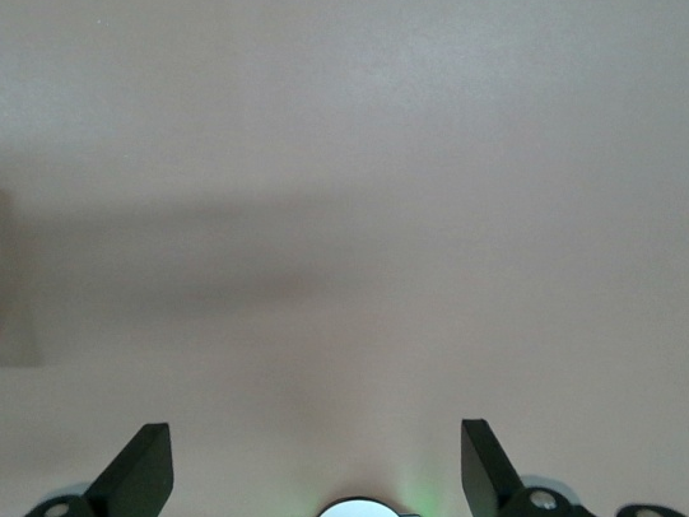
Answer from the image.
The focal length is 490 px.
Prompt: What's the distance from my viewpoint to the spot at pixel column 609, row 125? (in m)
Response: Roughly 0.582 m from the viewpoint.

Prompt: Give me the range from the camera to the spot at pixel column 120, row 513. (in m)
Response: It's roughly 0.119 m from the lens.

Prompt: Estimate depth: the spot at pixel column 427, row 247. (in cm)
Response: Its depth is about 62.8 cm.

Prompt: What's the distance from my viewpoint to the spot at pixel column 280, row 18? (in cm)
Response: Looks like 56.1 cm.

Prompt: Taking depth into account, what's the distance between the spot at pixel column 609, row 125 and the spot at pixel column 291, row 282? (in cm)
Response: It comes to 43.7 cm.

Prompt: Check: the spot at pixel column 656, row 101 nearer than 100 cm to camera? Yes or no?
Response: yes

